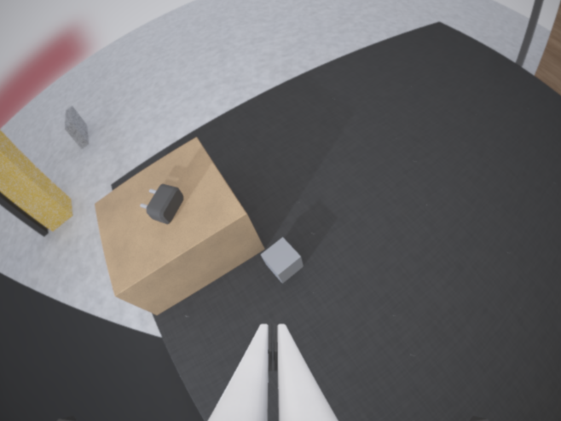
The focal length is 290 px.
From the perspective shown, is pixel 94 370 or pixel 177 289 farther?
pixel 94 370

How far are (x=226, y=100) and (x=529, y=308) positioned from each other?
6.341 feet

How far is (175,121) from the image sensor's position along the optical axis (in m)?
1.833

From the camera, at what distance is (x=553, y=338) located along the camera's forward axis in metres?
0.215

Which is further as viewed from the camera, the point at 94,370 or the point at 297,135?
the point at 94,370

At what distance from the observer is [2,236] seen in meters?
1.630

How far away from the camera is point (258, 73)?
77.47 inches

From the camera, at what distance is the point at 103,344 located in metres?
0.634

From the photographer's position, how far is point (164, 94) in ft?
6.765

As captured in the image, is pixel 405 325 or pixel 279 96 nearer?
pixel 405 325

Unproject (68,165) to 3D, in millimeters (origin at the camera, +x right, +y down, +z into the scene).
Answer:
(-1659, -352, 1854)

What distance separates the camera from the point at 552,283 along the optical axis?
0.249 meters

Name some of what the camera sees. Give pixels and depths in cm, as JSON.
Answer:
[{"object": "charger", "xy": [164, 203], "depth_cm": 26.5}, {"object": "block", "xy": [282, 260], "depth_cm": 30.0}, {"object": "box", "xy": [177, 247], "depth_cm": 26.4}]

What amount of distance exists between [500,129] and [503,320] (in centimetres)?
31.5

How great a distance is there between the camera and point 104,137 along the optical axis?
1926 mm

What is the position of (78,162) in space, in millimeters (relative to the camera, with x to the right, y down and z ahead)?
(-1548, -370, 1844)

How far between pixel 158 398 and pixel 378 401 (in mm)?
750

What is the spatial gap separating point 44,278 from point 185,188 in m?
1.762
